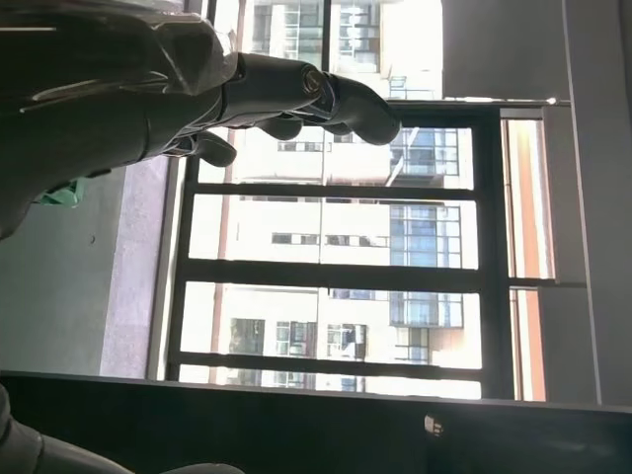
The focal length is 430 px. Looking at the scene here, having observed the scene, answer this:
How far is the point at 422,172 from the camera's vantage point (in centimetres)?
303.2

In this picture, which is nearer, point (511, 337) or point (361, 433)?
point (361, 433)

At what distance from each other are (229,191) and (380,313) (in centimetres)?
140.6

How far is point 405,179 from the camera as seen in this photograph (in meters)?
3.04

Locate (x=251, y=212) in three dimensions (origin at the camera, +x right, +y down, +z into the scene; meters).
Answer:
(-0.479, -0.177, 3.115)

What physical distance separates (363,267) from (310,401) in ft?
8.83

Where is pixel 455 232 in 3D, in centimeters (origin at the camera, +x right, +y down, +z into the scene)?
(94.1, -2.9, 295.0)

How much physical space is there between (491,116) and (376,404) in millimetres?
3097

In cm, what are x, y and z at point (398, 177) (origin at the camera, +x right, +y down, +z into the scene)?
(57.5, -42.0, 304.7)

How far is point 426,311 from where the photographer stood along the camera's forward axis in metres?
2.87

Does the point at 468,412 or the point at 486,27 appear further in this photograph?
the point at 486,27

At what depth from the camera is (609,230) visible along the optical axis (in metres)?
2.40

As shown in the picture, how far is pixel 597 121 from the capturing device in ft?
8.37

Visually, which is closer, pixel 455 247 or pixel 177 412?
pixel 177 412

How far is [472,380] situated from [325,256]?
1.23 meters

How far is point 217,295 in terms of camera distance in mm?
3017

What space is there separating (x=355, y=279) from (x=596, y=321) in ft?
4.50

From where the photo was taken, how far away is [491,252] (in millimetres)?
2843

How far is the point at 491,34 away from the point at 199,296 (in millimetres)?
2652

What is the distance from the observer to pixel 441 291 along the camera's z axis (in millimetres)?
2883

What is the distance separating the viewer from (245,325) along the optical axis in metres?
2.95
